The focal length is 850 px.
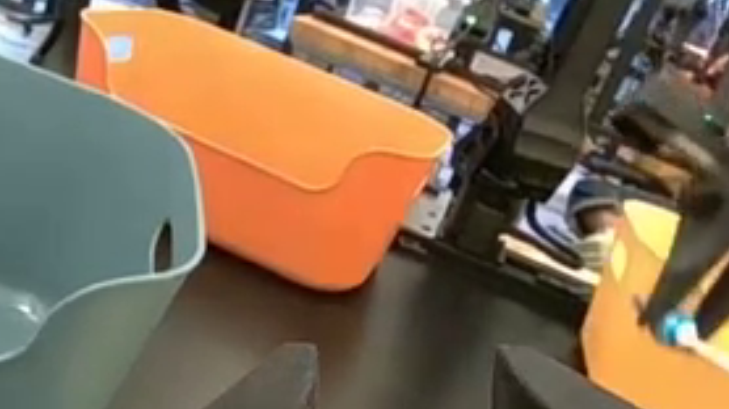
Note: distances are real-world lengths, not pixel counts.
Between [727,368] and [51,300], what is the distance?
0.427 metres

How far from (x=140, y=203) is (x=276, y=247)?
18.8cm

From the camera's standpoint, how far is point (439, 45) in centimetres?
236.3

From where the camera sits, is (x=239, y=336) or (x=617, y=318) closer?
(x=239, y=336)

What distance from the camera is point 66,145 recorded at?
1.385 feet

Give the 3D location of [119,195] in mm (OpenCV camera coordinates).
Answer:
(-124, -4, 424)

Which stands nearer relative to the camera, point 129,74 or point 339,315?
point 339,315

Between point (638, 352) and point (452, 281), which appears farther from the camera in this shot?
point (452, 281)

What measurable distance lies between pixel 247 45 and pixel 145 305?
47.8 centimetres

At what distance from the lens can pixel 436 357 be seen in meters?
0.583

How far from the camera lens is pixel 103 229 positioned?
426 millimetres

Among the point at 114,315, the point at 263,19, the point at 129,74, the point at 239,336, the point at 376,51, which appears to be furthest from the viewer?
the point at 263,19

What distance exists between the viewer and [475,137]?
77.3cm

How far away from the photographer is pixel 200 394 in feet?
1.433

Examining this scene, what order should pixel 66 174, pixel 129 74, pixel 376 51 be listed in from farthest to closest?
1. pixel 376 51
2. pixel 129 74
3. pixel 66 174

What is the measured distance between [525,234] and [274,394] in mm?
753

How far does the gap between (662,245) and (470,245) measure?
164 mm

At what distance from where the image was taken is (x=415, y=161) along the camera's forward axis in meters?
0.583

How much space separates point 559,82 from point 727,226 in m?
0.310

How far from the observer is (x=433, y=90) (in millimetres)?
2239

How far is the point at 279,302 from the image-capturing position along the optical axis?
1.883ft

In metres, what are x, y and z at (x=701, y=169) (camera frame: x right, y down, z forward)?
(0.167, -0.017, 0.429)

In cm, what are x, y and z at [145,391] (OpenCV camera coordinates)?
(-11.1, 9.5, 42.1)
